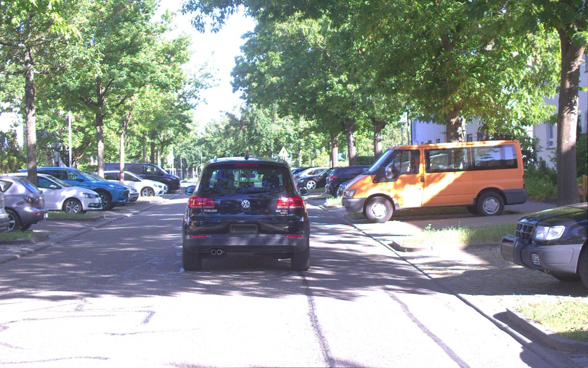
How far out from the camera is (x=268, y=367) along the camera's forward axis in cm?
791

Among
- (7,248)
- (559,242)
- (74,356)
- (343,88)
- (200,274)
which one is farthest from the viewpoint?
(343,88)

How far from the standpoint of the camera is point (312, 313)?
35.2ft

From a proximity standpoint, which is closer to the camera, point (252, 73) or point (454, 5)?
point (454, 5)

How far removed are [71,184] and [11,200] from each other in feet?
46.7

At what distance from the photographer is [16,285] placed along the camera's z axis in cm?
1423

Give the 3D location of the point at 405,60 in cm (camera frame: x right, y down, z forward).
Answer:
(327, -341, 3014)

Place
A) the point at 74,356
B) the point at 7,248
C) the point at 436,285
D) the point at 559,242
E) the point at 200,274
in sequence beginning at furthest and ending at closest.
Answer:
the point at 7,248, the point at 200,274, the point at 436,285, the point at 559,242, the point at 74,356

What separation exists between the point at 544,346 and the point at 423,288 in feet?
14.0

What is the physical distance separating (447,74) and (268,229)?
17279mm

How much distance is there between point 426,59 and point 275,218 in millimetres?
16222

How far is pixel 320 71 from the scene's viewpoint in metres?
50.3

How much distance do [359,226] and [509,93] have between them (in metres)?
6.66

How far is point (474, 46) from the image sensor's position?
30.8 meters

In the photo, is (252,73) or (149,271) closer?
(149,271)

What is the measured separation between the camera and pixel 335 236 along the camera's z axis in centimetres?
2168

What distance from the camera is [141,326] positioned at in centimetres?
980

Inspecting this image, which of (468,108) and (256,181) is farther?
(468,108)

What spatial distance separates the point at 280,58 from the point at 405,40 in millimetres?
28435

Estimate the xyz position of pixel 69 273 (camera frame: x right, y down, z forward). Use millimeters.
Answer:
(-3251, 1348, 15350)

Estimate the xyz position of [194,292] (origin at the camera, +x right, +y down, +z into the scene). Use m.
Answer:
(-1.16, 1.32, 12.45)

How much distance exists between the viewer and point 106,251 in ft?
62.3

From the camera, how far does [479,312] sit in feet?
36.3
